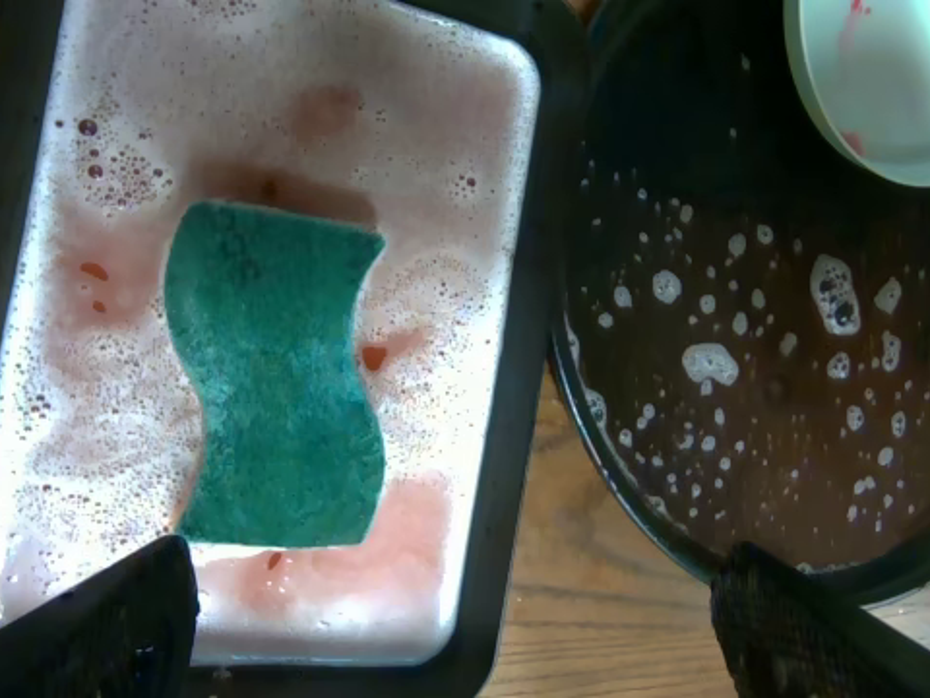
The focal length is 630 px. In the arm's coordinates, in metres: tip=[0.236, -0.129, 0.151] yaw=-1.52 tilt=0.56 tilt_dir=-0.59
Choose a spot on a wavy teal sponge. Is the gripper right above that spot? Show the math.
Wavy teal sponge: at (268, 268)
Going straight down, the gripper lands at: (320, 439)
Gap right in the picture ≈ -0.018 m
Gap up in the picture ≈ 0.059 m
Picture right, in the arm's axes = (cos(yaw), sin(yaw)) = (cos(-1.52), sin(-1.52)) = (0.051, -0.999)
Picture up, in the arm's axes = (-sin(yaw), cos(yaw)) = (0.999, 0.051)
Move = gap right × picture right + gap up × picture up = -0.018 × (0.051, -0.999) + 0.059 × (0.999, 0.051) = (0.058, 0.021) m
Goal = tip + move = (0.236, -0.129) + (0.058, 0.021) = (0.294, -0.108) m
Length of the move = √(0.058² + 0.021²) = 0.062 m
Lined up (within 0.02 m)? 0.062 ≥ 0.02, so no
